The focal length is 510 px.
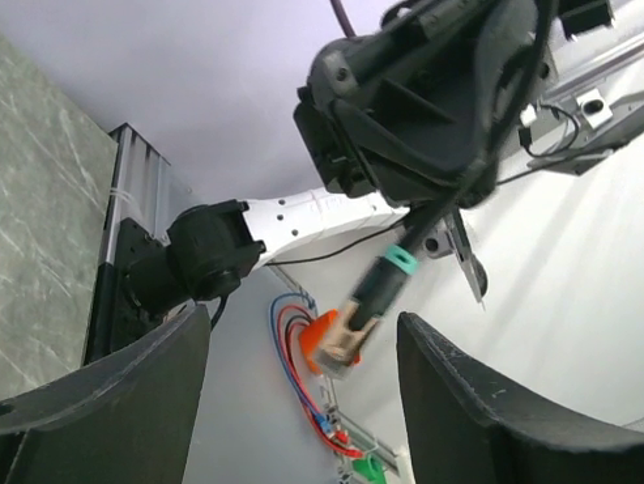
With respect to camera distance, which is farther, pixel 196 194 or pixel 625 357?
pixel 625 357

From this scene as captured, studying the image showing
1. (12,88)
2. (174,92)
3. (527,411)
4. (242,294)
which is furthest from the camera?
(242,294)

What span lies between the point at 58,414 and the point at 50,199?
19.78 inches

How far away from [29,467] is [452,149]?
158 mm

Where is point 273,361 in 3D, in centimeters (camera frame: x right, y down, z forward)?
(-7.6, 18.8, 79.7)

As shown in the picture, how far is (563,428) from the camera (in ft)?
0.214

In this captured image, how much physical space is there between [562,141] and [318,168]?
56.9 centimetres

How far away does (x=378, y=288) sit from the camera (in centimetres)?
16.4

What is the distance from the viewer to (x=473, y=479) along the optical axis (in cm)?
7.1

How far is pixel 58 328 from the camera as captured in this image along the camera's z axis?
17.28 inches

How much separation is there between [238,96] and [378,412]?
119.5 cm

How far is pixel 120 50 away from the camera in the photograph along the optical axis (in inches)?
26.05

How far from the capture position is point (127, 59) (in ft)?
2.203

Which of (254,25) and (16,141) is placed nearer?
(16,141)

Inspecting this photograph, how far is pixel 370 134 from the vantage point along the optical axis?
0.213 metres

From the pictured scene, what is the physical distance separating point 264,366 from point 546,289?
897 mm

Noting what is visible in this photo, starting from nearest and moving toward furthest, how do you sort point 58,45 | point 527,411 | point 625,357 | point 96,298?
point 527,411
point 96,298
point 58,45
point 625,357

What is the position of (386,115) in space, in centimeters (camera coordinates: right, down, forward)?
(2.8, -5.4, 22.4)

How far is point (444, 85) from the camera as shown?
0.732 feet

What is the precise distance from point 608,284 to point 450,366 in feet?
4.799

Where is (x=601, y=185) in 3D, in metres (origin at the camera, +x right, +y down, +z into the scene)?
(0.622, -0.126, 1.135)

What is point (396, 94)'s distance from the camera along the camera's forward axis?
0.220m

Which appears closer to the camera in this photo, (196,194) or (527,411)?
(527,411)
